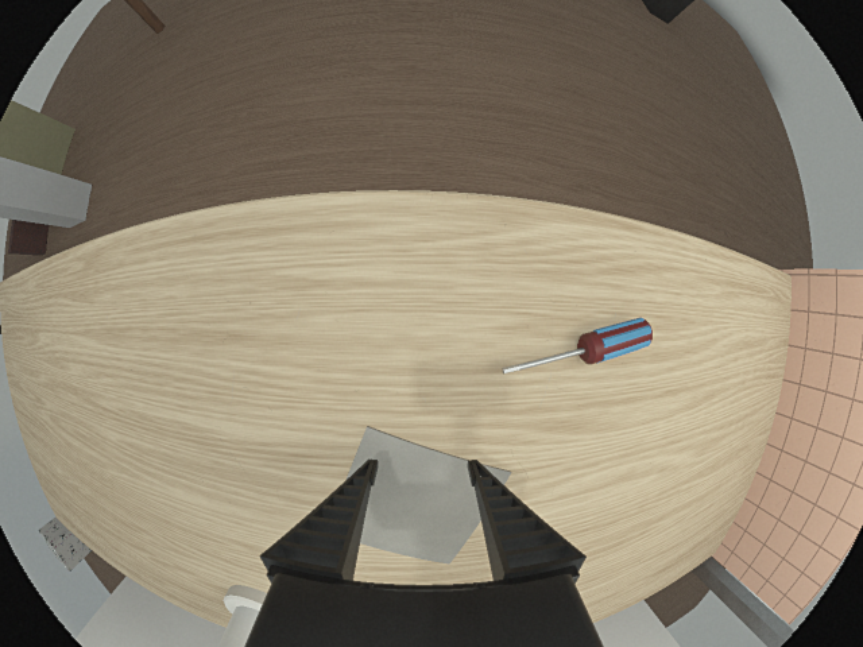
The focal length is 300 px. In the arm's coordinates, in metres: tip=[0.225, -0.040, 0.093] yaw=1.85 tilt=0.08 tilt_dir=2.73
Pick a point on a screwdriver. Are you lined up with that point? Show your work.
Screwdriver: pixel (600, 344)
Going straight down, the gripper lands at: (420, 440)
Gap right in the picture ~ 0.109 m
Gap up in the picture ~ 0.063 m
Picture right, in the arm's axes = (cos(yaw), sin(yaw)) = (cos(1.85), sin(1.85)) = (-0.276, 0.961)
Picture up, in the arm's axes = (-sin(yaw), cos(yaw)) = (-0.961, -0.276)
Move = gap right * picture right + gap up * picture up = 0.109 * (-0.276, 0.961) + 0.063 * (-0.961, -0.276) = (-0.091, 0.087) m
New position = tip + move = (0.225, -0.040) + (-0.091, 0.087) = (0.134, 0.047) m
Distance to move = sqrt((-0.091)**2 + 0.087**2) = 0.126 m
Lined up (within 0.02 m)? 0.126 >= 0.02, so no
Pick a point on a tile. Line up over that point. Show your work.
Tile: pixel (418, 498)
Going straight down, the gripper lands at: (420, 440)
Gap right in the picture ~ -0.002 m
Gap up in the picture ~ -0.046 m
Picture right, in the arm's axes = (cos(yaw), sin(yaw)) = (cos(1.85), sin(1.85)) = (-0.276, 0.961)
Picture up, in the arm's axes = (-sin(yaw), cos(yaw)) = (-0.961, -0.276)
Move = gap right * picture right + gap up * picture up = -0.002 * (-0.276, 0.961) + (-0.046) * (-0.961, -0.276) = (0.045, 0.011) m
New position = tip + move = (0.225, -0.040) + (0.045, 0.011) = (0.270, -0.029) m
Distance to move = sqrt(0.045**2 + 0.011**2) = 0.046 m
Lined up already (within 0.02 m)? 0.046 >= 0.02, so no
